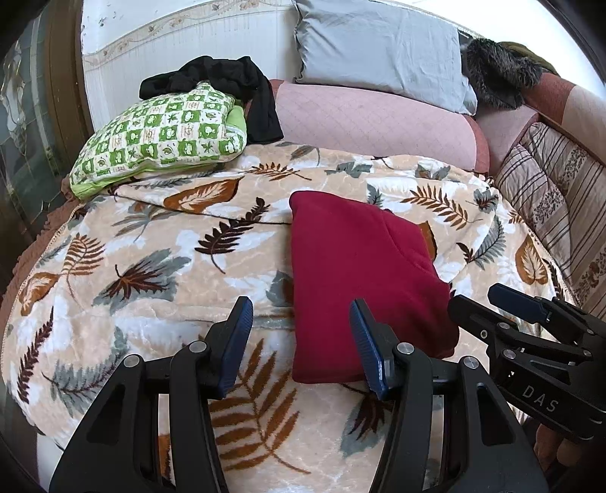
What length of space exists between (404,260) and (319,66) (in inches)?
24.43

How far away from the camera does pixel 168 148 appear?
0.422 m

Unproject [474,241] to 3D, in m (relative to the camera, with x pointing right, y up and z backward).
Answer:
(0.337, 0.015, -0.361)

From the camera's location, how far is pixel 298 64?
2.098ft

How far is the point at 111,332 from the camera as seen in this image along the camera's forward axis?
212 mm

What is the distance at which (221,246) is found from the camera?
0.347 m

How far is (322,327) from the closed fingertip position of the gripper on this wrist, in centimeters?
8.7

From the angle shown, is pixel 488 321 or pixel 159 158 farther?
pixel 159 158

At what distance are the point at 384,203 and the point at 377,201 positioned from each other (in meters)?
0.015

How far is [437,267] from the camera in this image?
1.062ft

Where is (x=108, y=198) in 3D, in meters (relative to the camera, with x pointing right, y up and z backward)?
(-0.493, 0.129, -0.444)

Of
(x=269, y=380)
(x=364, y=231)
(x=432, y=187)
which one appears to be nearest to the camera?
(x=269, y=380)

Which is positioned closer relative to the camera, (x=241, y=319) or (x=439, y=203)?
(x=241, y=319)

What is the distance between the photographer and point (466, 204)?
0.468 m

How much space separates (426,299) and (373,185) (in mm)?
315

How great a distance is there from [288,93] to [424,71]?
44.9 centimetres

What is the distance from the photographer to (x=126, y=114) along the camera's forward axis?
1.323ft

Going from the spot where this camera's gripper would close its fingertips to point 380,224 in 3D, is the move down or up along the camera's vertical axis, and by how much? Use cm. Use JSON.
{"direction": "up", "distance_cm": 6.7}

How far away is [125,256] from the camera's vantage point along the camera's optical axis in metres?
0.319

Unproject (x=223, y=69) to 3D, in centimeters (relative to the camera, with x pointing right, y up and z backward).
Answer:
(-20.8, 48.6, -47.1)

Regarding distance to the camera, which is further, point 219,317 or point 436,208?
point 436,208

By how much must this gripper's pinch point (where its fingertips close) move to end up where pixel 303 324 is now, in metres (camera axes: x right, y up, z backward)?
(0.004, -0.036, -0.080)

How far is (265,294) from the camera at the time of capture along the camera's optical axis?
29.0 centimetres

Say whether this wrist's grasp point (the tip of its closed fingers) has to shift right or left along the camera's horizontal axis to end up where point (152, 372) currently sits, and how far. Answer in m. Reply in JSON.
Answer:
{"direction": "left", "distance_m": 0.050}

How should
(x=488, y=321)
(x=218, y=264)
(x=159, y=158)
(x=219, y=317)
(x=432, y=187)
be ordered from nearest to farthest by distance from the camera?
(x=488, y=321) → (x=219, y=317) → (x=218, y=264) → (x=159, y=158) → (x=432, y=187)

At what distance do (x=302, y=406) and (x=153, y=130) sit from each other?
571 millimetres

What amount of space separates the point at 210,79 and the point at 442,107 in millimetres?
719
